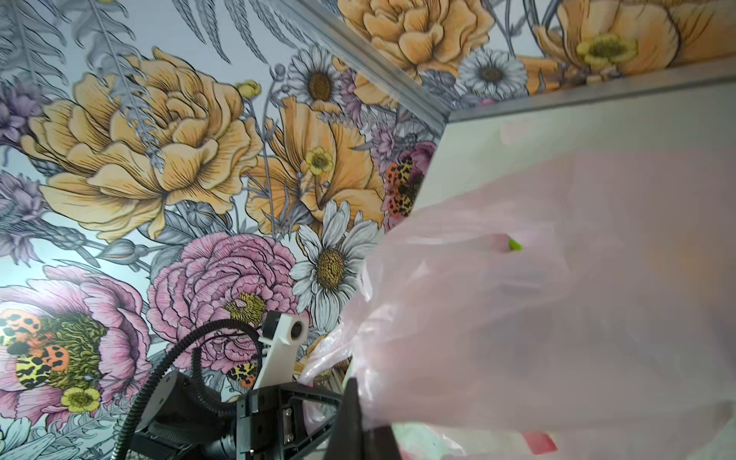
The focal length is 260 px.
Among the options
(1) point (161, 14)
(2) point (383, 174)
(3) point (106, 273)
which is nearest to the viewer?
(1) point (161, 14)

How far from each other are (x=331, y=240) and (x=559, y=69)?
1.720 ft

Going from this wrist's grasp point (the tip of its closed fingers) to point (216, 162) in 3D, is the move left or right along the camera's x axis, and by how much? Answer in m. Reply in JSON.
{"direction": "left", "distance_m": 0.287}

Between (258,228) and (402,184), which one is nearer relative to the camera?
(258,228)

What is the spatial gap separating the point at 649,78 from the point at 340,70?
0.501 m

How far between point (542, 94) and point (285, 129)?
49.3 centimetres

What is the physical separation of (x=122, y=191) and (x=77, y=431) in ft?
1.607

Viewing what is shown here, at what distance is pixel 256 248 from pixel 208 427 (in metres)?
0.369

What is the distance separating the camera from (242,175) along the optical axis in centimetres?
53.8

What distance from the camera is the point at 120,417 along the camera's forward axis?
0.565 metres

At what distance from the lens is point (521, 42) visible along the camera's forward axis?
1.259ft

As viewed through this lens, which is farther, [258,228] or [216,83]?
[258,228]

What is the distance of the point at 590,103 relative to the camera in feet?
1.246

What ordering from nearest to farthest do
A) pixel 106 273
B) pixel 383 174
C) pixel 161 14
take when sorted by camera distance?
pixel 161 14
pixel 106 273
pixel 383 174

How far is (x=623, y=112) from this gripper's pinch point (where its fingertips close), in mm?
474

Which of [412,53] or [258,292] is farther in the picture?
[258,292]

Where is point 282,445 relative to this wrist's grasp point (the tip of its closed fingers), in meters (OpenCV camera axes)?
(-0.075, 0.132, 0.155)

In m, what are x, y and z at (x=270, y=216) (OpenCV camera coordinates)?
(-0.205, -0.057, 0.583)

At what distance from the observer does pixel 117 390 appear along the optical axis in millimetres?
549

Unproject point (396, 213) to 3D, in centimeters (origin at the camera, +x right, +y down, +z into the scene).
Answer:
(9.9, -7.8, 72.0)

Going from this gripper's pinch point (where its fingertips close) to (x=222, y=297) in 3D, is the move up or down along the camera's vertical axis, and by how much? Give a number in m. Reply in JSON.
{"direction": "down", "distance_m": 0.063}

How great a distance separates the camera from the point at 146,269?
0.513m

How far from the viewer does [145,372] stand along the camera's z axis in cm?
56.2

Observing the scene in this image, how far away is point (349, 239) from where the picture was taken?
680mm

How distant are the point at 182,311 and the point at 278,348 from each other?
0.394 meters

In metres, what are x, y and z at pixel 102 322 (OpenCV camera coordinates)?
(-0.509, 0.143, 0.507)

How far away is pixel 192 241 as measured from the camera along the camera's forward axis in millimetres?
533
